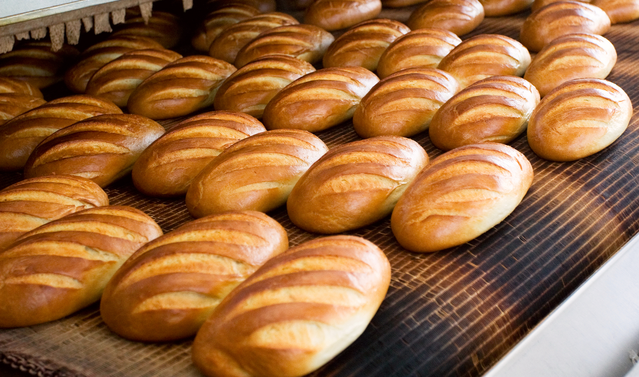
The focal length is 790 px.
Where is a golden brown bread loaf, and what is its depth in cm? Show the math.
Pixel: (188, 274)
Edge pixels: (107, 324), (276, 221)
Size in pixels = √((276 − 107)² + (324 − 221)²) = 198 px
Actual size ≈ 22.0 cm
Distance from the camera = focal length × actual size ÷ size in pixels = 790 × 22.0 ÷ 198 = 87.8 cm
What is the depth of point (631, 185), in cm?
107.2
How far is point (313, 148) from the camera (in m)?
1.103
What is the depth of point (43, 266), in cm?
92.2
